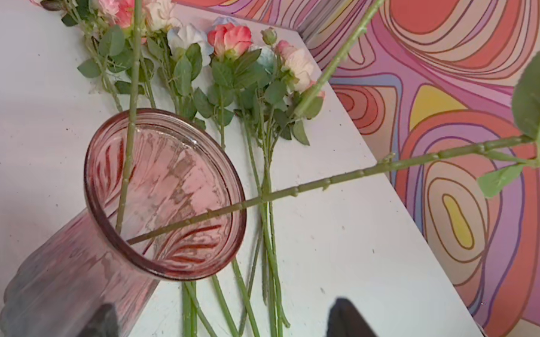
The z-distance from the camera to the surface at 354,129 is 86.8 cm.
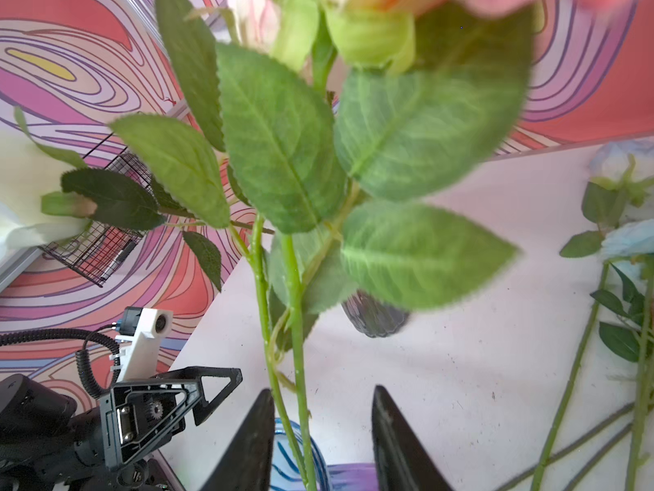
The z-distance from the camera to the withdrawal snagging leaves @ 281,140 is 7.8 cm.
